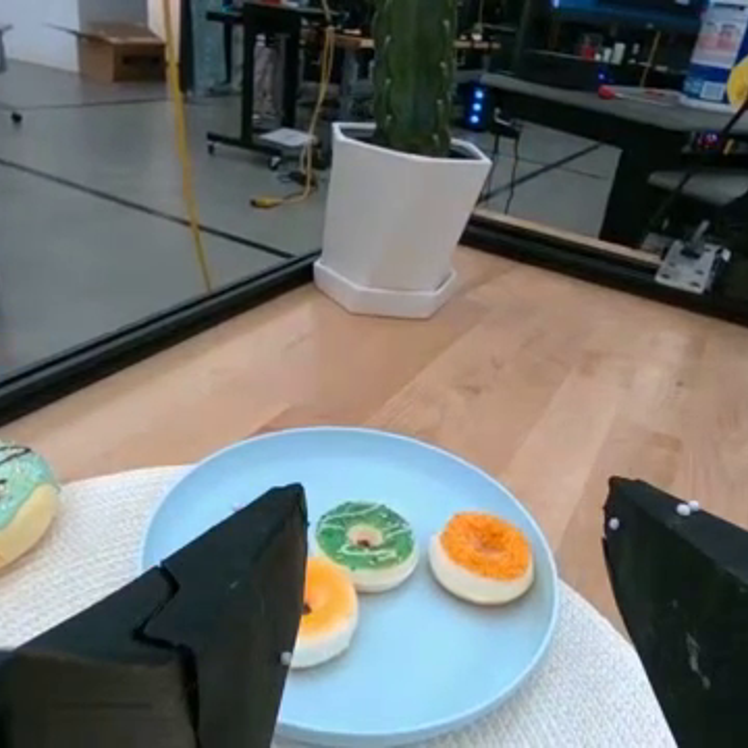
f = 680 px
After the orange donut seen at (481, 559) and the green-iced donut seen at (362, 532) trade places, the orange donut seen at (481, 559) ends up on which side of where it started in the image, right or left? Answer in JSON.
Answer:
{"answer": "left"}
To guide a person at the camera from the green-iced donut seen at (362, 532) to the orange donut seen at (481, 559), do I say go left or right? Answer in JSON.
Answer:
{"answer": "right"}
